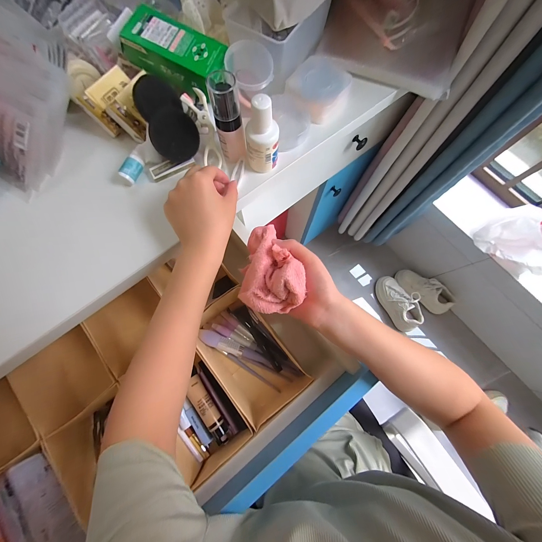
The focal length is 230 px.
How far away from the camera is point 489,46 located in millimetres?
353

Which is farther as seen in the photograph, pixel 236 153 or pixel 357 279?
pixel 357 279

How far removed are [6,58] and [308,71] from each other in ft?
1.311

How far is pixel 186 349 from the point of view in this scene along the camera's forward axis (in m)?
0.252

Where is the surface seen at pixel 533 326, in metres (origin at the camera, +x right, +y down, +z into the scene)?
(0.889, 0.187, 0.777)

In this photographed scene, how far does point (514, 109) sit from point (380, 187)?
309mm

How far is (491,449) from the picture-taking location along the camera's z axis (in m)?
0.215

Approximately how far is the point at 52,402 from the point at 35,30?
523 millimetres

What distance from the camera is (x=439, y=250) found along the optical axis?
899mm

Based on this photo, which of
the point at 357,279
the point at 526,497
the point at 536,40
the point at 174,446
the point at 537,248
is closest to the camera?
the point at 526,497

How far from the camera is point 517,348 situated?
88.8 centimetres

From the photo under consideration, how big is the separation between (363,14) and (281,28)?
0.214m

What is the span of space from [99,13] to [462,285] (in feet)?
4.173

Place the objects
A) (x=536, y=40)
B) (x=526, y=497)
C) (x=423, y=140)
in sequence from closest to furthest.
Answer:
(x=526, y=497)
(x=536, y=40)
(x=423, y=140)

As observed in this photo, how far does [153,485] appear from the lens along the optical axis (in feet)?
0.640

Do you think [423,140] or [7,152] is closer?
[7,152]

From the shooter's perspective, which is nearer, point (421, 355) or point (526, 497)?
point (526, 497)

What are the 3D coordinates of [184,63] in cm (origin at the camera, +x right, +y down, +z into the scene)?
(-11.1, -26.7, 29.6)

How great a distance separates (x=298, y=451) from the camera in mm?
281

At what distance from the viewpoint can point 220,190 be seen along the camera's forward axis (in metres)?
0.311

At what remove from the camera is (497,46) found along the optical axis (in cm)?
35.3

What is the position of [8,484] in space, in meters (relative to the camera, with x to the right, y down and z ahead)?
(-0.327, 0.266, 0.287)

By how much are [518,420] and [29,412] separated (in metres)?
1.461
